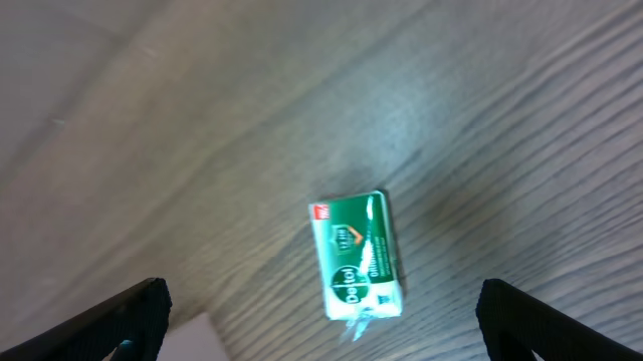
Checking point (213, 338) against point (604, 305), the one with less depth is point (604, 305).
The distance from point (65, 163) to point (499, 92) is 16.8 in.
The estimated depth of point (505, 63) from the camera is 8.8 in.
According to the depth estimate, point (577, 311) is 8.4 in from the camera.
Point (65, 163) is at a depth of 13.9 in.
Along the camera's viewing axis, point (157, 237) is 12.5 in out.
